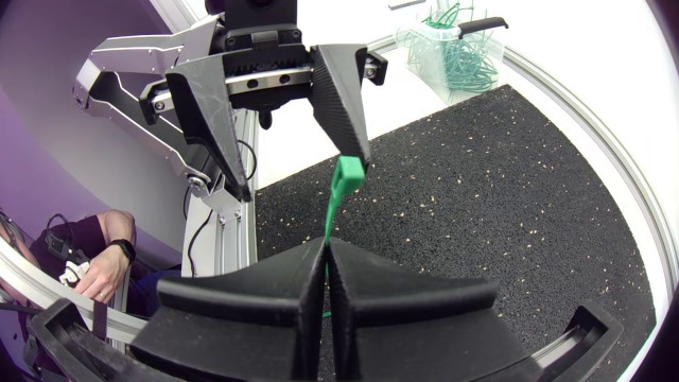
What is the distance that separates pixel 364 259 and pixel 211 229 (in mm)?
489

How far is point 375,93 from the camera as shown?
54.0cm

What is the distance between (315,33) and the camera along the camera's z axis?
615 mm

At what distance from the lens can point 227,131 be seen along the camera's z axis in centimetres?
8.5

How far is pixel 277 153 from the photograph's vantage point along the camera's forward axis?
1.759ft

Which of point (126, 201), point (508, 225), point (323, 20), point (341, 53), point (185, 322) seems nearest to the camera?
point (185, 322)

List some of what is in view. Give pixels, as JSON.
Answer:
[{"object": "transparent bin", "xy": [451, 48]}]

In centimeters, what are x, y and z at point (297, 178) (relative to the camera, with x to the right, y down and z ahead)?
(-6.0, 0.0, 45.2)

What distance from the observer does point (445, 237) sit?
0.935 feet

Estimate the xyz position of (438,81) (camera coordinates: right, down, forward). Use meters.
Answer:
(0.213, -0.191, 0.410)

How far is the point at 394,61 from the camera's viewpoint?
0.605 metres

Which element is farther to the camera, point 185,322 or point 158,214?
point 158,214

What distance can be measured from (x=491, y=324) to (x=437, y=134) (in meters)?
0.402

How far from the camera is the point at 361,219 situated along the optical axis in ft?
1.152

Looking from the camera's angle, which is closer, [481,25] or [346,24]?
[481,25]

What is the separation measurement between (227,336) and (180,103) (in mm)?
113

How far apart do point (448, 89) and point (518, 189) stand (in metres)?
0.230

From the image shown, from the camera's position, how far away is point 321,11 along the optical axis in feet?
1.858
